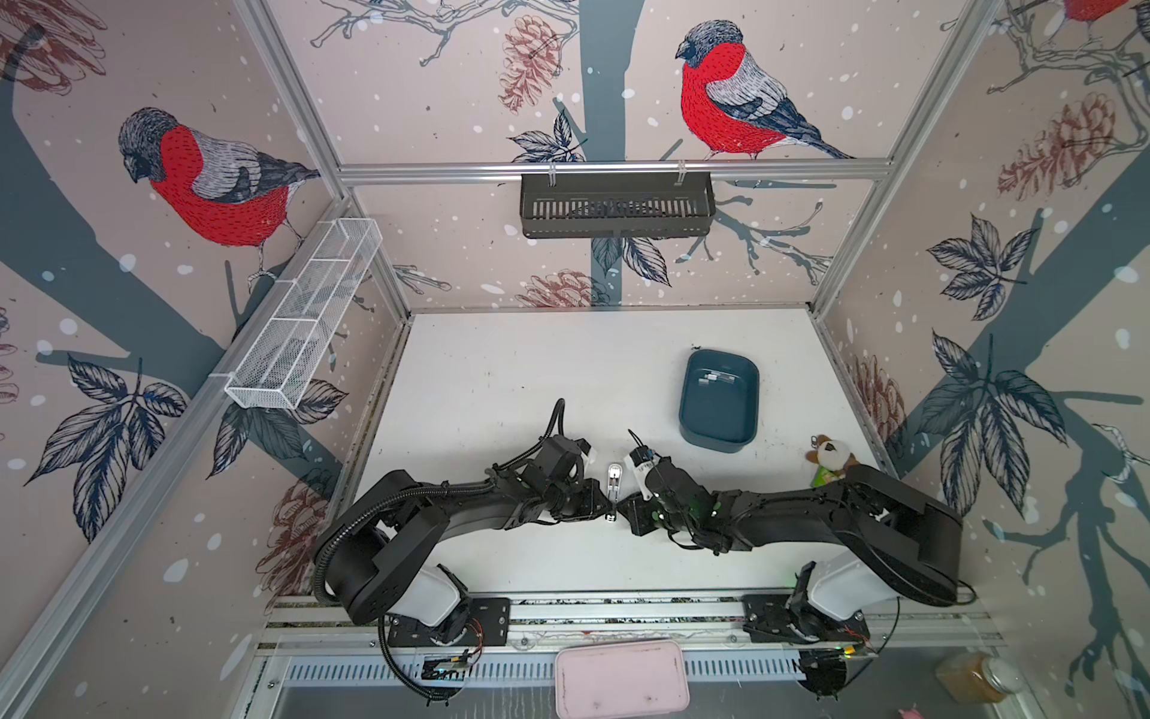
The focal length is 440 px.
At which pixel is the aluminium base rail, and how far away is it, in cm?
(734, 637), 73.0 cm
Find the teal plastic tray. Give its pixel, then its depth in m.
(719, 390), 1.060 m
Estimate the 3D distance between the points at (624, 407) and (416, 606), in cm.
58.8
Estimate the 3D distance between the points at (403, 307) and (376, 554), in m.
0.92
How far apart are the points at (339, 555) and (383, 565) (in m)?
0.05
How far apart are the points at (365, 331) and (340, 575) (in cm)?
78.7
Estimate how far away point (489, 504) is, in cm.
57.5
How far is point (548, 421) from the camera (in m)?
0.73
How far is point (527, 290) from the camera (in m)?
1.24
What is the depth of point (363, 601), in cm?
41.9
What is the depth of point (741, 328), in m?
1.20
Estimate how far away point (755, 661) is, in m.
0.71
